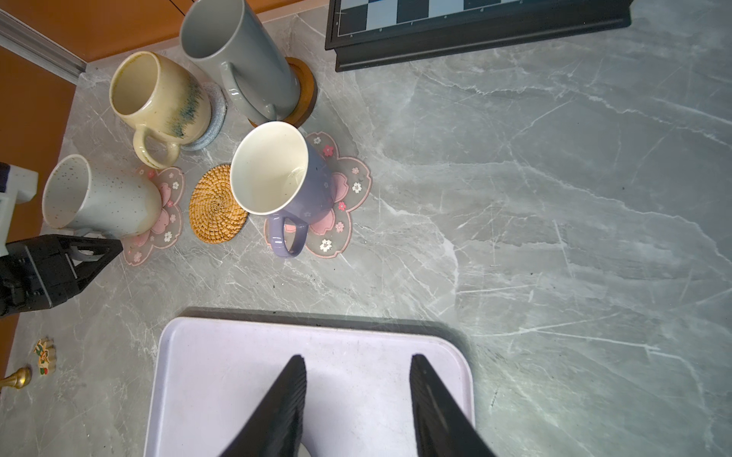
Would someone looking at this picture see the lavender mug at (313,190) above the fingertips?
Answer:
yep
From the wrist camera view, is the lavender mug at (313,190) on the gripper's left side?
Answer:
yep
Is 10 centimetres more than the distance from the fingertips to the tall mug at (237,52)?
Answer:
nope
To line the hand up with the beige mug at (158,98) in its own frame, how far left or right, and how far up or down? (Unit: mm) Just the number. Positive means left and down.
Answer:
243, -75
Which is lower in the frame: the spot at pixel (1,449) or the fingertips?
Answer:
the spot at pixel (1,449)
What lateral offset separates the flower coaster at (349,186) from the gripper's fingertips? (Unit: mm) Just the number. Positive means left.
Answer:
14
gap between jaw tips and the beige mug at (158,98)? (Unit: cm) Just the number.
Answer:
37.3
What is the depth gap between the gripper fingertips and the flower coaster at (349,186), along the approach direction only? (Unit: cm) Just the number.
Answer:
23.7
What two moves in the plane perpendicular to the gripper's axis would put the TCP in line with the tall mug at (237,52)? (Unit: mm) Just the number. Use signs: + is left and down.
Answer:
120, -115
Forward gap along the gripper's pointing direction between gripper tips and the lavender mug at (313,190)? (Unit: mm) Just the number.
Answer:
173
